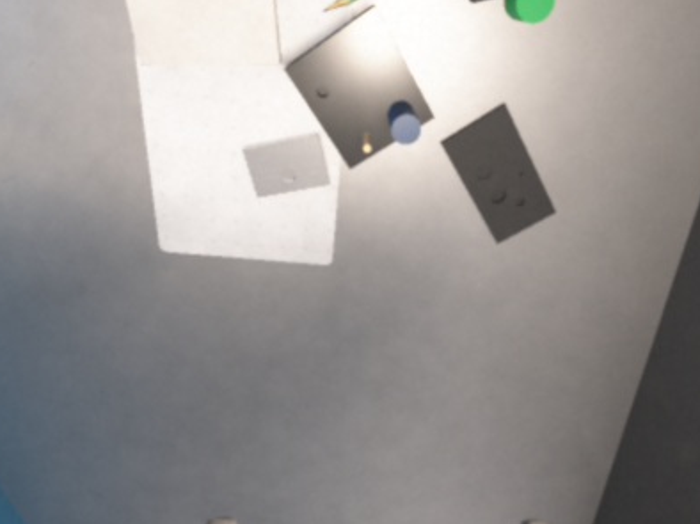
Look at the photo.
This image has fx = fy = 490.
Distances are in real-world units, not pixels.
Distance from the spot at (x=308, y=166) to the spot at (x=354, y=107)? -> 3.3 inches
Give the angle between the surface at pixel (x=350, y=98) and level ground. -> 0 degrees
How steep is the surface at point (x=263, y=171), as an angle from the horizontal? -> 0 degrees
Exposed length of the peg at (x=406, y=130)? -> 2.3 inches
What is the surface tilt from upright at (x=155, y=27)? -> 90 degrees
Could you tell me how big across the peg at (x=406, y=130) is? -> 1.0 inches
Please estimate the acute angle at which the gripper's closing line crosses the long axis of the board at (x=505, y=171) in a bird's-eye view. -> 58 degrees
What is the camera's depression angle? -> 61 degrees
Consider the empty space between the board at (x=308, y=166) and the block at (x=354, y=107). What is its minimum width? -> 0.5 inches
